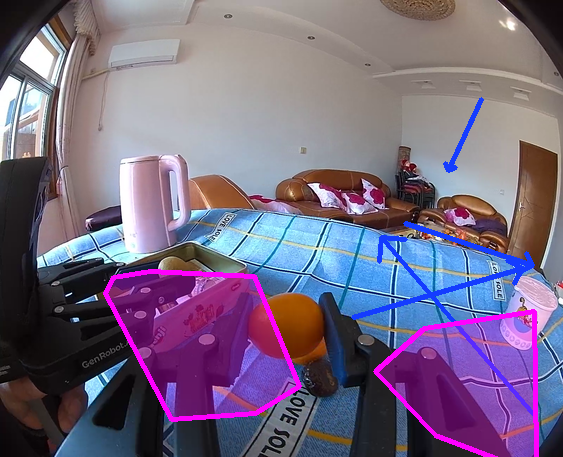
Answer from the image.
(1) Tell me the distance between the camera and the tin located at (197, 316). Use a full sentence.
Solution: The camera's distance to the tin located at (197, 316) comes out to 22.1 cm.
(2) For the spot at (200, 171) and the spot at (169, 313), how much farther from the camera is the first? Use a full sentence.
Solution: The range offset of the spot at (200, 171) beyond the spot at (169, 313) is 194.7 cm.
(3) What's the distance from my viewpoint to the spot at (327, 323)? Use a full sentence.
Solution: Measured from the camera, the spot at (327, 323) is 9.7 cm away.
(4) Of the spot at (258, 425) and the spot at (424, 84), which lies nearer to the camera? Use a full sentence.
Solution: In this photo, of the spot at (258, 425) and the spot at (424, 84), the one closer to the camera is the spot at (258, 425).
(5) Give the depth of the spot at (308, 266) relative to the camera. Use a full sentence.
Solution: The camera sees the spot at (308, 266) at a depth of 37.7 cm.
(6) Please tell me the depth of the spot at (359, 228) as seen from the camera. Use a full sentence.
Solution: Along the camera's viewing axis, the spot at (359, 228) is 42.2 cm out.
